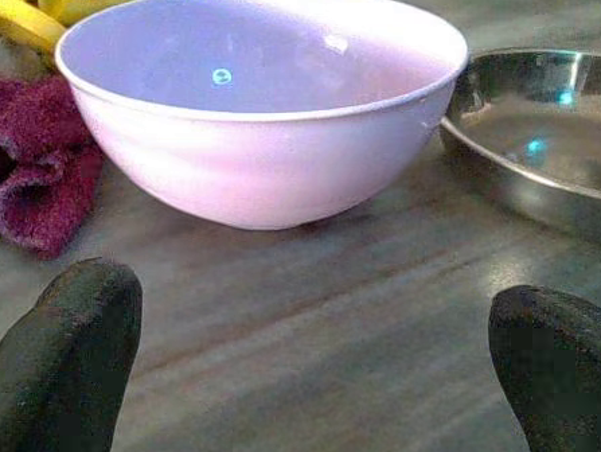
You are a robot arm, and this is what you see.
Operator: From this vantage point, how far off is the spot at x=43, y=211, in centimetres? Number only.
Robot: 19.6
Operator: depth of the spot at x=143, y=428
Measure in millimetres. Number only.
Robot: 138
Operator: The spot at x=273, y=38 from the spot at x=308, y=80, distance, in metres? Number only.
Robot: 0.028
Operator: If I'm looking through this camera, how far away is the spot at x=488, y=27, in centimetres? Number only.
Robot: 43.7
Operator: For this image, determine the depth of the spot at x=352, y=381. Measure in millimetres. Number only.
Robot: 154
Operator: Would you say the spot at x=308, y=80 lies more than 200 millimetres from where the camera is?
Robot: yes
